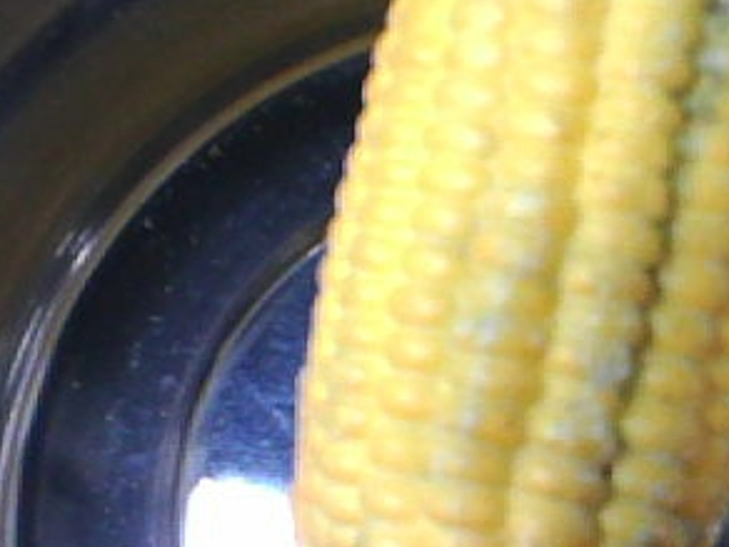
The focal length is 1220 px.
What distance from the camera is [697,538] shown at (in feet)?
0.318

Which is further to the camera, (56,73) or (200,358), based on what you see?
(200,358)

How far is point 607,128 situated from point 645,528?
0.101 ft

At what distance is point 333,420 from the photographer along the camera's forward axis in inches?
4.01

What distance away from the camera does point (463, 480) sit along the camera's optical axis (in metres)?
0.093

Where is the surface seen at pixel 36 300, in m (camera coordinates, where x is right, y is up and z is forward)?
(-0.054, -0.005, 0.207)

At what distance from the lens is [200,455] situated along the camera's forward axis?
211mm

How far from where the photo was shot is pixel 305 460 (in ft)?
0.343

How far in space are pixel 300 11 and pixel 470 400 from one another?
0.126 metres

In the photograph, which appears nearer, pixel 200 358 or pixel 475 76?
pixel 475 76

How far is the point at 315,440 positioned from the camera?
4.08 inches

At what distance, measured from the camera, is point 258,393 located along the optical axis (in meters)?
0.213

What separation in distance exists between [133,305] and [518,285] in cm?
13.2

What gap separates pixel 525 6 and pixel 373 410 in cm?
3.4

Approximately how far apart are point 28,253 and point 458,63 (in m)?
0.123

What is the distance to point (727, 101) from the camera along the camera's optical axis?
95 mm

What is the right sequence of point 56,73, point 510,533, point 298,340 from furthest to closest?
point 298,340 > point 56,73 > point 510,533

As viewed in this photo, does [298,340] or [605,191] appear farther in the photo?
[298,340]

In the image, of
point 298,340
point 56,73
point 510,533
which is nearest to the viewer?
point 510,533

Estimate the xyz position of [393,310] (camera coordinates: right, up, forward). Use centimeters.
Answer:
(0.2, -0.3, 9.8)

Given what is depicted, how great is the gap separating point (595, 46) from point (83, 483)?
0.142 meters

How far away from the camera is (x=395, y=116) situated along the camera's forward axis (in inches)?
4.10

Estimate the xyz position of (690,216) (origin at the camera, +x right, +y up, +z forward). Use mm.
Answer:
(25, 4, 93)
